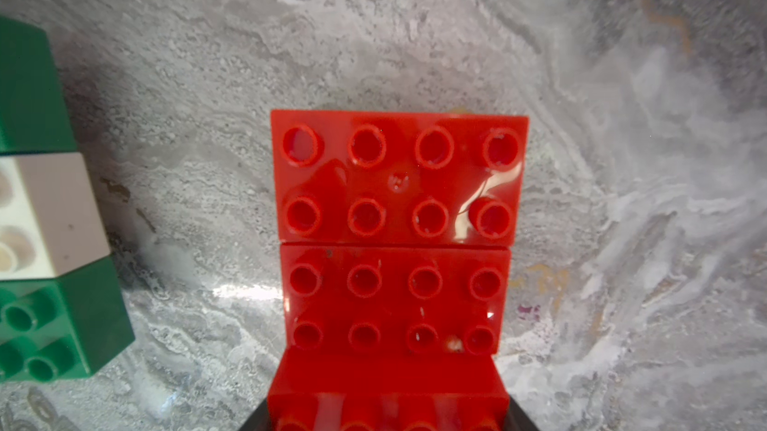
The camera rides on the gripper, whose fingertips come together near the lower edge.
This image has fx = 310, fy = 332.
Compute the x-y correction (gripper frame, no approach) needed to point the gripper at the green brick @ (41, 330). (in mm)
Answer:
Left 102 mm / up 23 mm.
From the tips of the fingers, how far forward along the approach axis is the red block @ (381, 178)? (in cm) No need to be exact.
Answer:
1 cm.
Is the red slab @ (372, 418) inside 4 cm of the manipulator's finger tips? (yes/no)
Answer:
Yes.
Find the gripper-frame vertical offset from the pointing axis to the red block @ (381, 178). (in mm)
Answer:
Up 66 mm.
